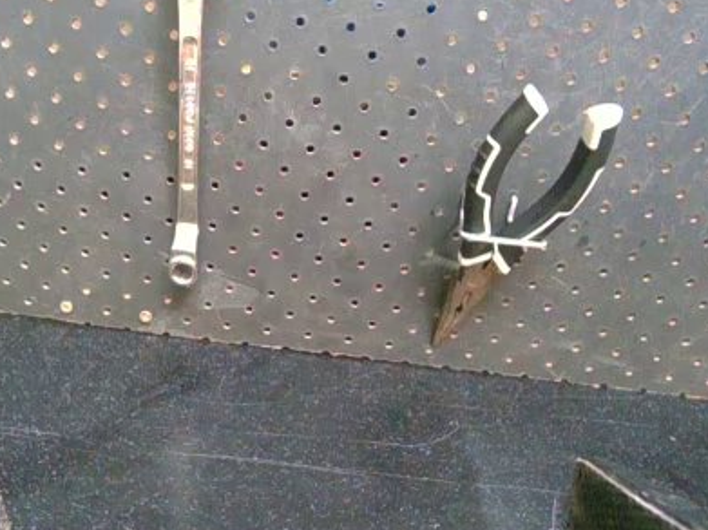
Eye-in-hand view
The sideways correction needed to align the end effector with the pliers located at (491, 248) is 102 millimetres right.
Depth-wise, along the approach, the pliers located at (491, 248) lies in front of the fingers by 222 millimetres.
